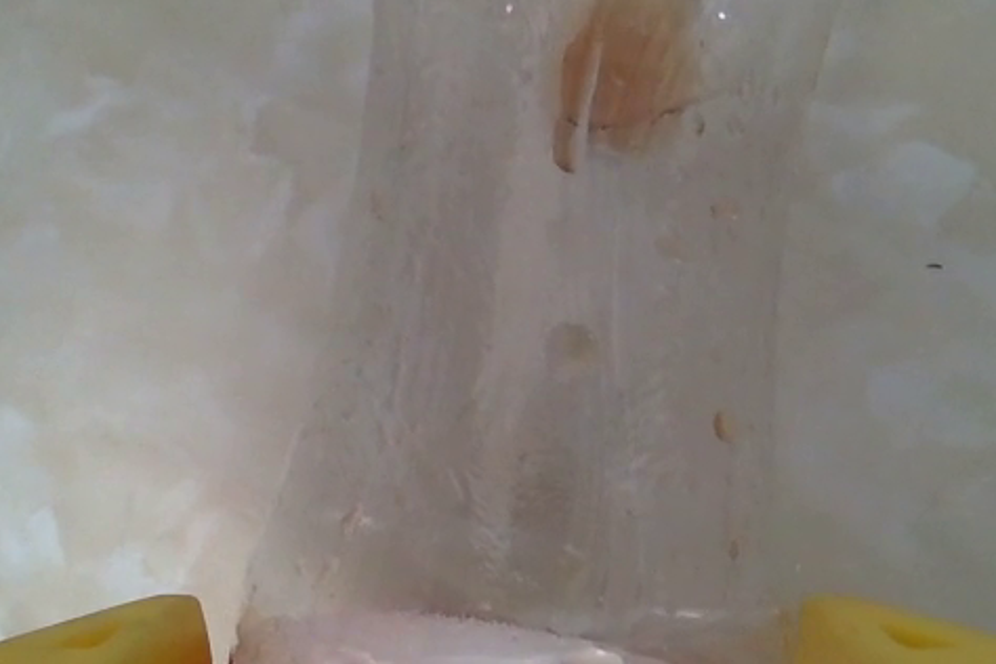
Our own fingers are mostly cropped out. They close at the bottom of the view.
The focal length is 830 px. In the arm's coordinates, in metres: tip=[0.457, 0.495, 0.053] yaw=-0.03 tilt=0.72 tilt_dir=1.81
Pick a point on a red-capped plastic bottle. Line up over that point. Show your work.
Red-capped plastic bottle: pixel (534, 177)
Going straight down, the gripper lands at: (501, 636)
Gap right in the image ~ -0.002 m
Gap up in the image ~ 0.071 m
Image right, in the arm's axes = (cos(yaw), sin(yaw)) = (cos(-0.03), sin(-0.03)) = (1.000, -0.030)
Image up, in the arm's axes = (-sin(yaw), cos(yaw)) = (0.030, 1.000)
Move = gap right * image right + gap up * image up = -0.002 * (1.000, -0.030) + 0.071 * (0.030, 1.000) = (0.000, 0.071) m
Target = tip + move = (0.457, 0.495) + (0.000, 0.071) = (0.457, 0.566) m
Length of the move = sqrt(0.000**2 + 0.071**2) = 0.071 m
Already lined up (within 0.02 m)? 0.071 >= 0.02, so no
